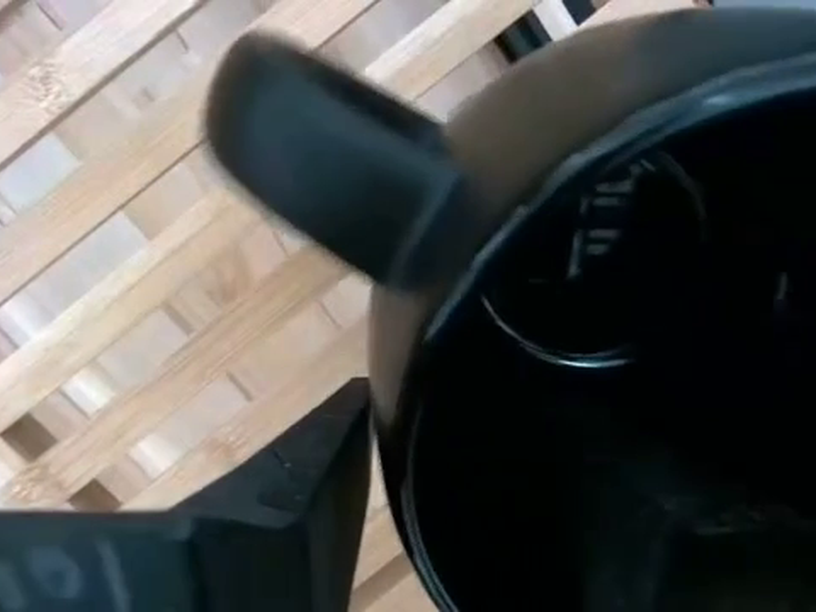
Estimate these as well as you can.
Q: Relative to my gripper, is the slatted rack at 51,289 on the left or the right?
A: It's left for the slatted rack at 51,289.
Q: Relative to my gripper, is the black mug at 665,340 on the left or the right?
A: It's right for the black mug at 665,340.
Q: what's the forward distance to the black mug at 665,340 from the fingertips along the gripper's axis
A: Roughly 0.030 meters ahead of the tips.
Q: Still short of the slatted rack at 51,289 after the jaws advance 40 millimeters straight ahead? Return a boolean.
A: True
